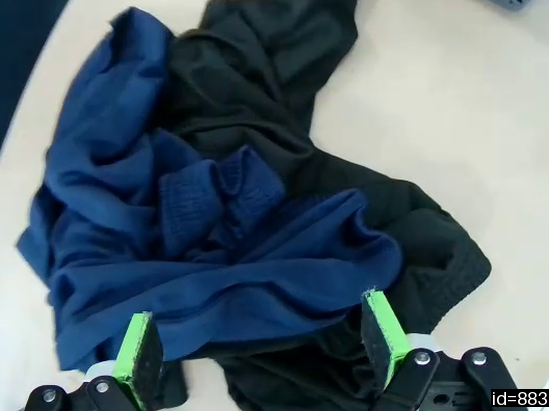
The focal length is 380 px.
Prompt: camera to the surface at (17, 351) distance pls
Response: About 0.331 metres from the camera.

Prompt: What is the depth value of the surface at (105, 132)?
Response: Maybe 0.218 metres.

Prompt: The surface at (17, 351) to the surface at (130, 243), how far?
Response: Estimated: 0.279 metres.

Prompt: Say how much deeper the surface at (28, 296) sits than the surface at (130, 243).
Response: Looks like 0.116 metres.

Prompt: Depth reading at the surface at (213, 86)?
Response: Close to 0.248 metres.

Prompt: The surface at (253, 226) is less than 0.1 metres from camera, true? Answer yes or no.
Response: No

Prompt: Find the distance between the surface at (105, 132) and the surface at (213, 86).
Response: The distance is about 0.080 metres.

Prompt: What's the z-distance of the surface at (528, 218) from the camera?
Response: The surface at (528, 218) sits about 0.256 metres away.

